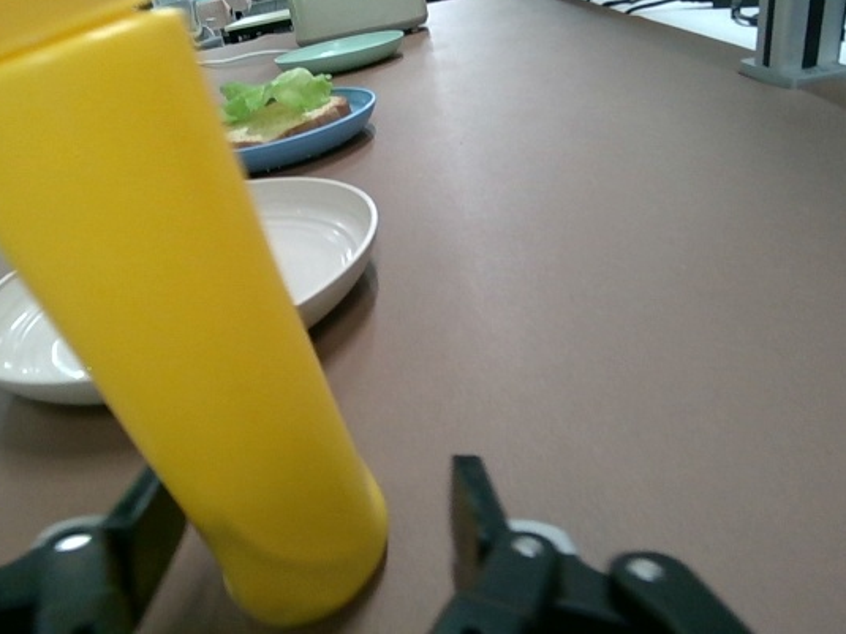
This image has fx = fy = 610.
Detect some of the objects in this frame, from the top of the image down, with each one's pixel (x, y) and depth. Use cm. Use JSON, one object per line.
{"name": "green plate", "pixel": [369, 56], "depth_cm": 85.0}
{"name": "green lettuce", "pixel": [296, 89], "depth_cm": 53.9}
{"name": "bread slice", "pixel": [275, 122], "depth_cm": 53.1}
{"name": "blue plate", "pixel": [290, 150], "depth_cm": 47.3}

